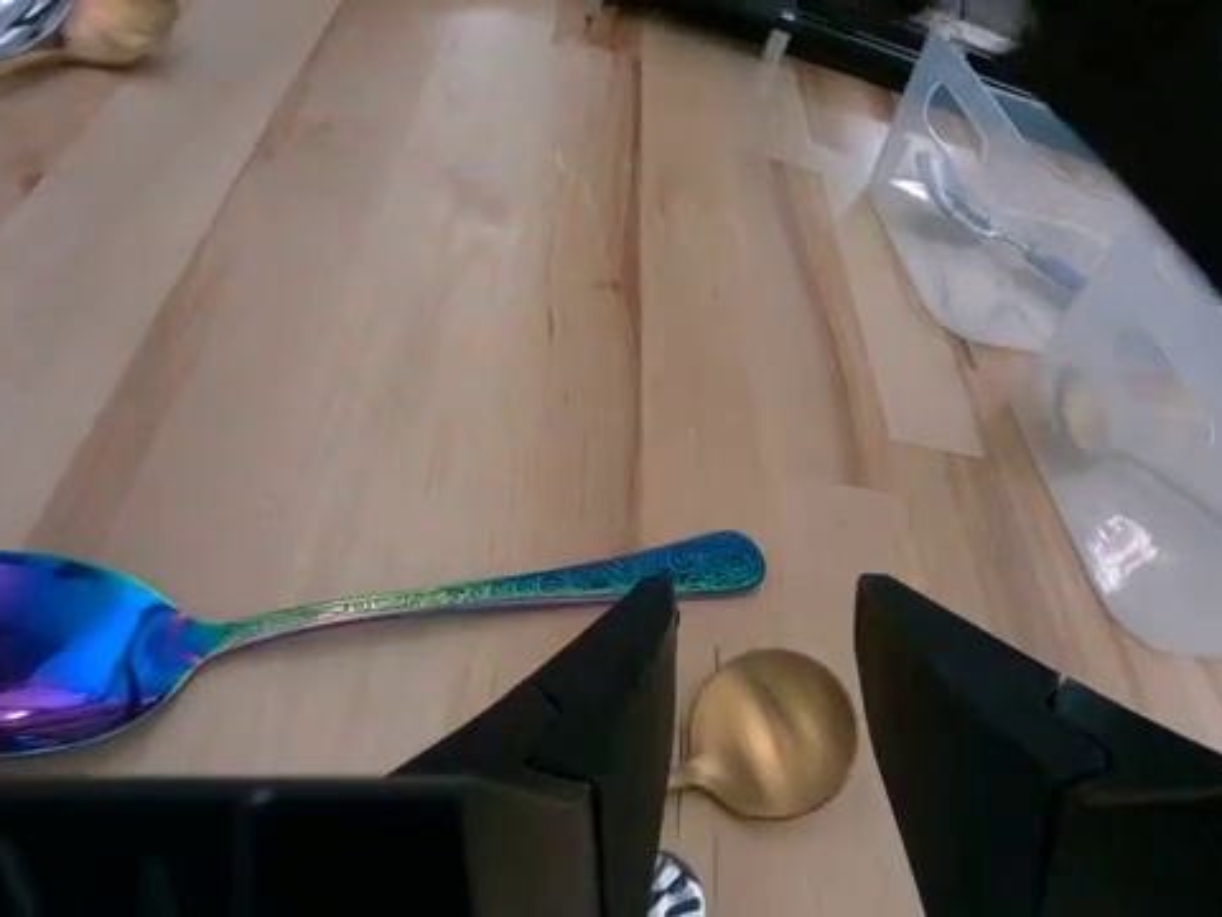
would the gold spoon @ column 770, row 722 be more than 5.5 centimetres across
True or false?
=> false
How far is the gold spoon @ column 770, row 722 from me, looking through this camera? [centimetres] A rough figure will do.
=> 19 centimetres
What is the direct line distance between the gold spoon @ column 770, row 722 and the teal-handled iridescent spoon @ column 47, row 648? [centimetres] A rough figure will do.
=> 15 centimetres
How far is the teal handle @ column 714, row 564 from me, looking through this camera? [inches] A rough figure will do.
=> 9 inches
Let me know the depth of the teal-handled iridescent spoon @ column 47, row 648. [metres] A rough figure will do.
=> 0.15 metres
